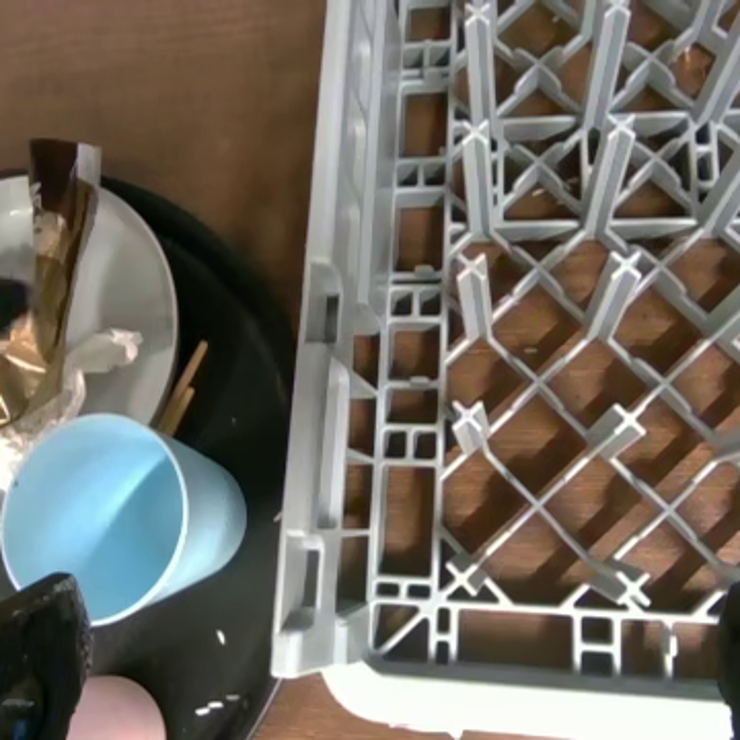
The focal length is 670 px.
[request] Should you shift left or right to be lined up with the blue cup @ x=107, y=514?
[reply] left
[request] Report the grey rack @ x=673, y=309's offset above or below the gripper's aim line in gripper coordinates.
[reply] down by 34 mm
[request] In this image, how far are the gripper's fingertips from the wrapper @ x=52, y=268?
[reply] 286 mm
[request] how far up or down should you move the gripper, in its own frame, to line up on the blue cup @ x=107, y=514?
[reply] down by 106 mm
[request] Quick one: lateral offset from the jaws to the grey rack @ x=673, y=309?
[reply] right by 127 mm
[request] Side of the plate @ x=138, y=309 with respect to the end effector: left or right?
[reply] left
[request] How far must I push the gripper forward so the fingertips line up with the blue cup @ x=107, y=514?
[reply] 162 mm
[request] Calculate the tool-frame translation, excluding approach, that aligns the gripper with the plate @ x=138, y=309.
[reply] left by 138 mm and down by 46 mm
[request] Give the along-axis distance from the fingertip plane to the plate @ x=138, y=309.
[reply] 258 mm
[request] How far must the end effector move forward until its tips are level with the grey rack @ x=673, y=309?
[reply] 226 mm
